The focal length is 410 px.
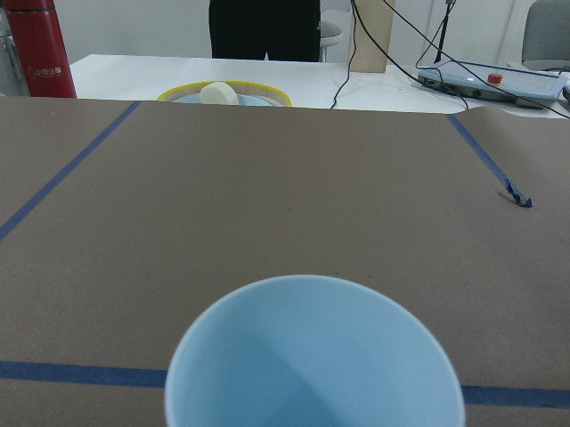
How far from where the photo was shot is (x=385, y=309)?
13.8cm

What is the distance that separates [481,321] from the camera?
0.236 m

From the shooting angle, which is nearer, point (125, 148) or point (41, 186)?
point (41, 186)

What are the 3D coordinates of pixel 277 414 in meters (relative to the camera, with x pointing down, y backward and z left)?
(0.076, -0.159, 0.003)

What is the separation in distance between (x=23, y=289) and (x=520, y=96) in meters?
0.934

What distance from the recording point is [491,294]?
25.5 cm

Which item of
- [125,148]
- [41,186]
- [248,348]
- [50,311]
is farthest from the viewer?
[125,148]

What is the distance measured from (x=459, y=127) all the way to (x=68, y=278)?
0.434 metres

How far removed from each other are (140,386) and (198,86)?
63.3cm

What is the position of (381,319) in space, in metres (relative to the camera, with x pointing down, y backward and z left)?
(0.035, -0.139, -0.032)

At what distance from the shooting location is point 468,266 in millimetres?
276

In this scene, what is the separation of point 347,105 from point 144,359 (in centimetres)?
75.0

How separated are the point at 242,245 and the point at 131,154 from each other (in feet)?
0.607

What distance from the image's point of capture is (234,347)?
142 millimetres

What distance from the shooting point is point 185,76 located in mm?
997

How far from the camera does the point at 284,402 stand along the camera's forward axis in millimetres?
158

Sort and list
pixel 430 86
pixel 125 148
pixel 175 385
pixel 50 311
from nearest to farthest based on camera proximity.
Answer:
pixel 175 385 → pixel 50 311 → pixel 125 148 → pixel 430 86

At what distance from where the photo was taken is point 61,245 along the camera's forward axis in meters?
0.282

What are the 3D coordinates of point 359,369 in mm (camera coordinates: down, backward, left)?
(55, -148, -26)

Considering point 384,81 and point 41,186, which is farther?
point 384,81

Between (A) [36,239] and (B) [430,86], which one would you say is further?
(B) [430,86]

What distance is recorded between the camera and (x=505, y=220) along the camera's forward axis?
325 mm

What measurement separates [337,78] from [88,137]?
71.6 centimetres
